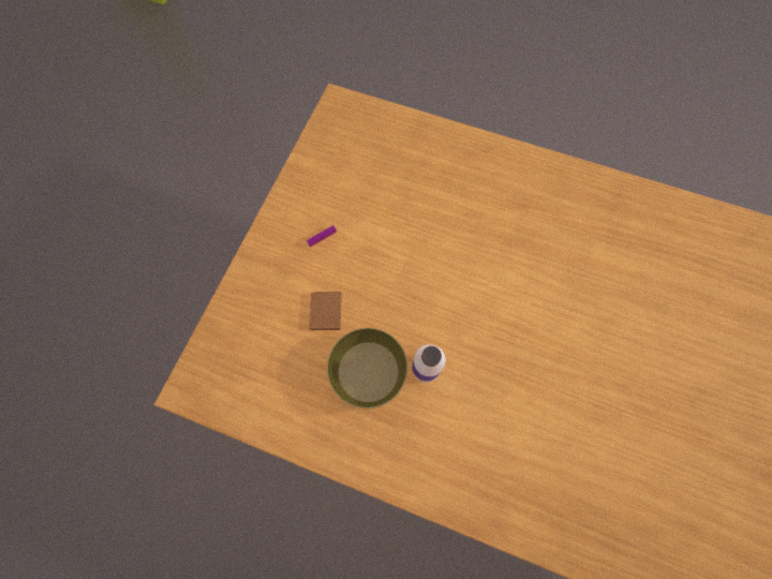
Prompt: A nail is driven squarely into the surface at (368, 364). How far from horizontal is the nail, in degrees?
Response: 90 degrees

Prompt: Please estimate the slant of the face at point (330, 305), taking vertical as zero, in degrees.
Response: 90 degrees

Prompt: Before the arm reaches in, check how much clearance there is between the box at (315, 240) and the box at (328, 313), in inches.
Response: 3.8 inches

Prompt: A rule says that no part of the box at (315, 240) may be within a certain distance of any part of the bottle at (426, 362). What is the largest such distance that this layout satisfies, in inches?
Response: 11.4 inches

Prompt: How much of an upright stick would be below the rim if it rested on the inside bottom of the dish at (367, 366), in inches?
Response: 1.8 inches

